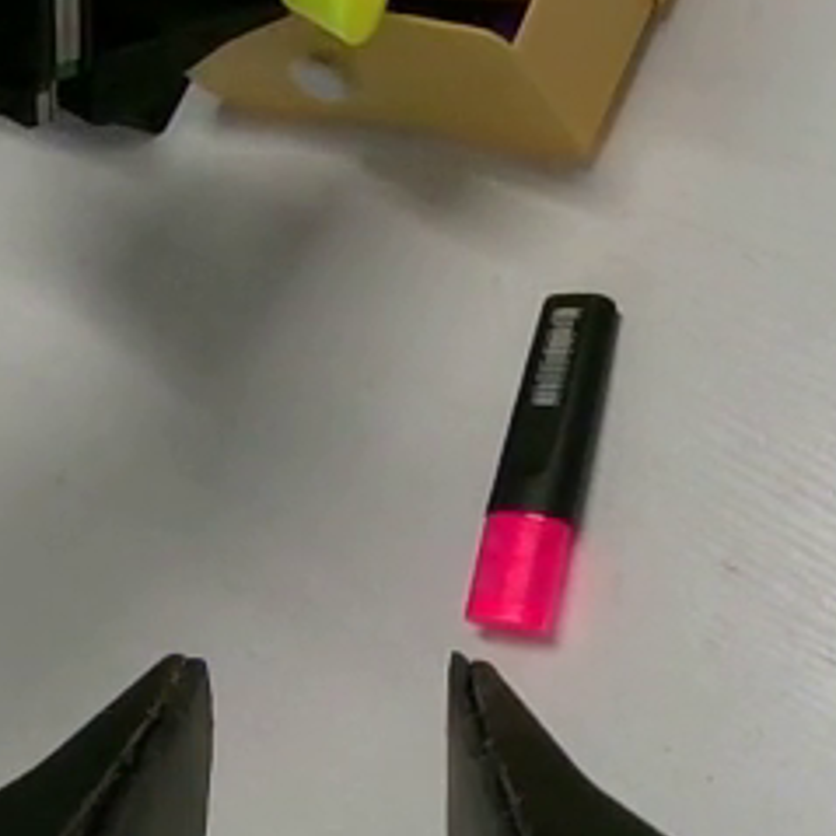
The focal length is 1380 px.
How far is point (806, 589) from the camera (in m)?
0.36
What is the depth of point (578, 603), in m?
0.40
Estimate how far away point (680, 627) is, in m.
0.38
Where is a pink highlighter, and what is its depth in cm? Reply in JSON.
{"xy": [536, 512], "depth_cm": 39.5}
